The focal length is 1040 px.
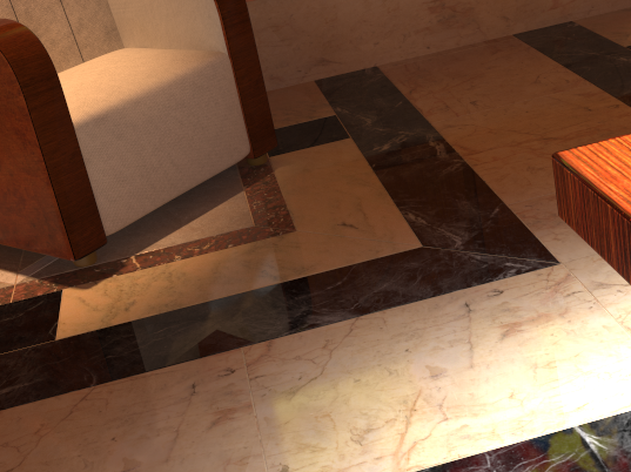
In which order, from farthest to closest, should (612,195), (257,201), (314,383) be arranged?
1. (257,201)
2. (314,383)
3. (612,195)

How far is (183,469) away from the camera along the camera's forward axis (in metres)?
1.71

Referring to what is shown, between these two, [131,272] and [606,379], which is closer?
[606,379]

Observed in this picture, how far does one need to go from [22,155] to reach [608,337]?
4.45ft

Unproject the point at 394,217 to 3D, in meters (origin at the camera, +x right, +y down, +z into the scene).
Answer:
(0.18, -0.04, 2.43)

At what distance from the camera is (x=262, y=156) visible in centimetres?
290

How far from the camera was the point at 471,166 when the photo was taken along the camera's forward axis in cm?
263

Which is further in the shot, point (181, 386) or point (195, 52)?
point (195, 52)

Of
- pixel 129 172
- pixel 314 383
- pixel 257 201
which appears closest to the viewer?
pixel 314 383

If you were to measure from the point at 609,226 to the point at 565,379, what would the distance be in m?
0.70

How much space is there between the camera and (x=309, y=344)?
1987mm

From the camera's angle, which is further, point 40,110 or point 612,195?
point 40,110

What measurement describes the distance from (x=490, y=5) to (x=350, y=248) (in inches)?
63.5

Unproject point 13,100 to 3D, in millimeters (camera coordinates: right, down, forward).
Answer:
(-666, -300, 2309)

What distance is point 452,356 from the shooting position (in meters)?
1.85

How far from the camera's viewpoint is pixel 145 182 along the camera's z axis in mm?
2565

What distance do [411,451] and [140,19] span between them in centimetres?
168

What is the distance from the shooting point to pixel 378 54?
11.8 ft

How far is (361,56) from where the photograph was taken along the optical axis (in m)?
3.60

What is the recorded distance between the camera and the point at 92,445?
183cm

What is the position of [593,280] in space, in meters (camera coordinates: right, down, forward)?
(0.54, 0.08, 1.99)

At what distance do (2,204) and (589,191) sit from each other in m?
1.77

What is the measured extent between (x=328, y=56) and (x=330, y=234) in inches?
51.7
